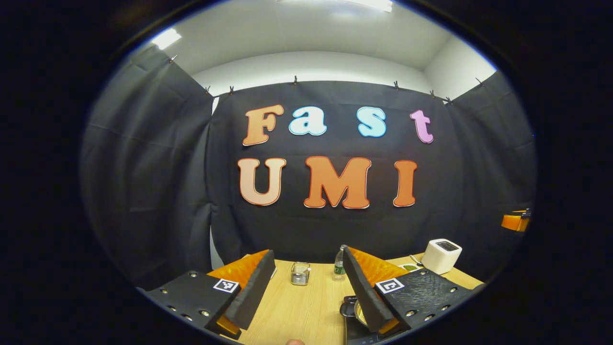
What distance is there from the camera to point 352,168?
0.81m

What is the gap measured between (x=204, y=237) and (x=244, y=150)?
0.67 m

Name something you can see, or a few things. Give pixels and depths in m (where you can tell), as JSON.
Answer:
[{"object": "pot", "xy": [356, 311]}, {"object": "metal clasp", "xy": [300, 273], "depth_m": 0.514}, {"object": "cooktop", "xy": [356, 335]}, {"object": "bottle", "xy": [340, 264]}, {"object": "white appliance", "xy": [441, 255]}]

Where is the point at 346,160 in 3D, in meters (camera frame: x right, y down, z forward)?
(0.220, -0.096, 0.816)

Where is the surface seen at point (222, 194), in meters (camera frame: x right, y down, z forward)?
(-0.542, 0.137, 0.882)

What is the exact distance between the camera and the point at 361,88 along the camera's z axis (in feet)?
2.81

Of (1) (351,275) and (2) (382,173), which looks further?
(2) (382,173)

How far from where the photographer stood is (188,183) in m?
0.70

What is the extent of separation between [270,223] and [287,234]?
0.411 feet

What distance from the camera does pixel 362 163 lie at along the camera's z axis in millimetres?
804

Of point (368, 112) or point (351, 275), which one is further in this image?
point (368, 112)

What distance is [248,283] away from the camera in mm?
75

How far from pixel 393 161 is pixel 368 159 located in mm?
165

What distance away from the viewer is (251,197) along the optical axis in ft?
2.82

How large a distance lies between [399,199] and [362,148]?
0.41m

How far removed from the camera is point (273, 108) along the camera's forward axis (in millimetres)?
898

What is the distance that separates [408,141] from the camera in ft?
2.60
